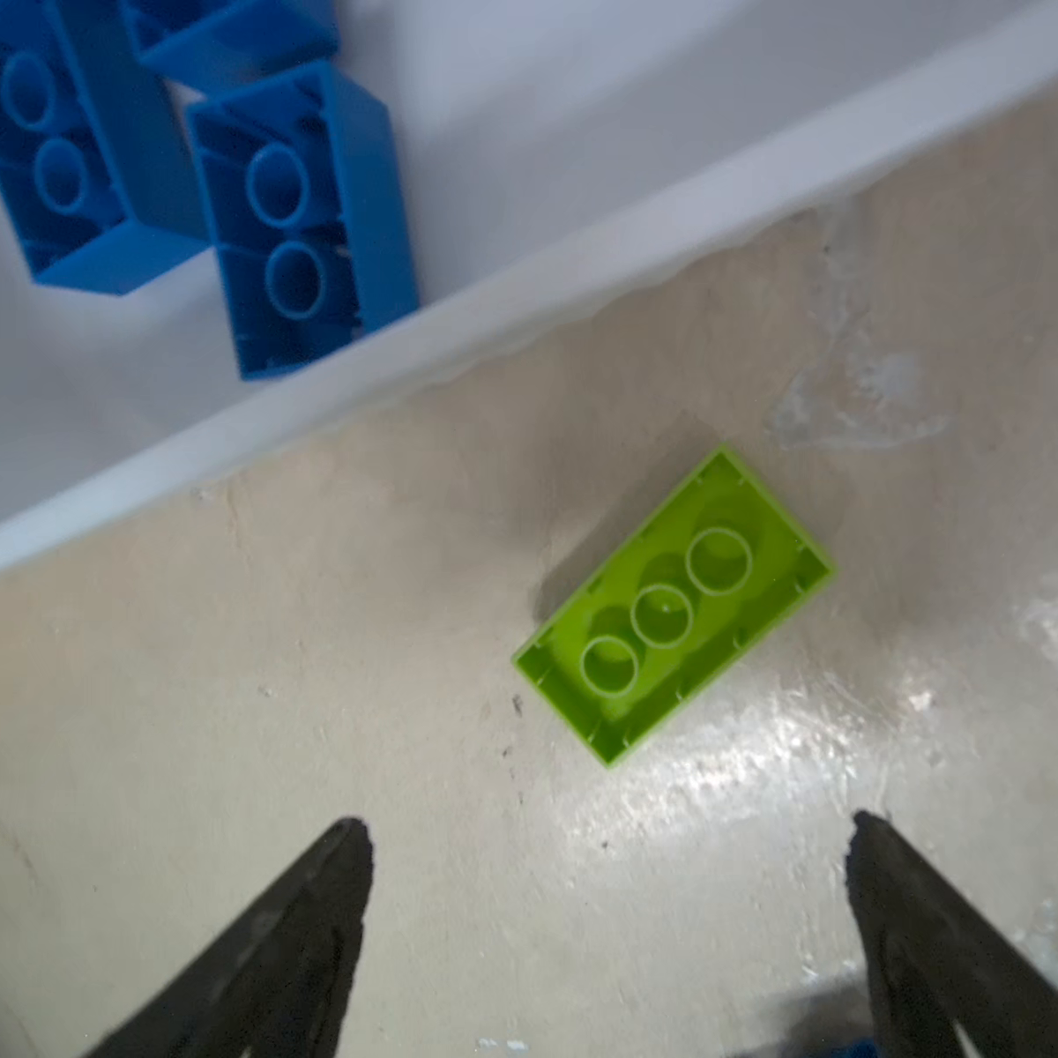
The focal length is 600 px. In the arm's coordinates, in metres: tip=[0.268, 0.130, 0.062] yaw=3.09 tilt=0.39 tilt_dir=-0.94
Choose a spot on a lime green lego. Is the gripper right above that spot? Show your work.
Lime green lego: at (675, 605)
Going straight down, the gripper lands at: (657, 743)
Gap right in the image ~ 0.002 m
Gap up in the image ~ 0.029 m
Image right, in the arm's axes = (cos(yaw), sin(yaw)) = (cos(3.09), sin(3.09)) = (-0.999, 0.052)
Image up, in the arm's axes = (-sin(yaw), cos(yaw)) = (-0.052, -0.999)
Move = gap right * image right + gap up * image up = 0.002 * (-0.999, 0.052) + 0.029 * (-0.052, -0.999) = (-0.004, -0.029) m
Goal = tip + move = (0.268, 0.130) + (-0.004, -0.029) = (0.264, 0.101) m
Distance to move = sqrt((-0.004)**2 + (-0.029)**2) = 0.029 m
Lined up (within 0.02 m)? 0.029 >= 0.02, so no
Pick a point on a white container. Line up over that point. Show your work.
White container: at (416, 365)
Going straight down, the gripper lands at: (657, 743)
Gap right in the image ~ -0.018 m
Gap up in the image ~ 0.071 m
Image right, in the arm's axes = (cos(yaw), sin(yaw)) = (cos(3.09), sin(3.09)) = (-0.999, 0.052)
Image up, in the arm's axes = (-sin(yaw), cos(yaw)) = (-0.052, -0.999)
Move = gap right * image right + gap up * image up = -0.018 * (-0.999, 0.052) + 0.071 * (-0.052, -0.999) = (0.014, -0.072) m
Goal = tip + move = (0.268, 0.130) + (0.014, -0.072) = (0.282, 0.058) m
Distance to move = sqrt(0.014**2 + (-0.072)**2) = 0.073 m
Lined up before moving (within 0.02 m)? 0.073 >= 0.02, so no
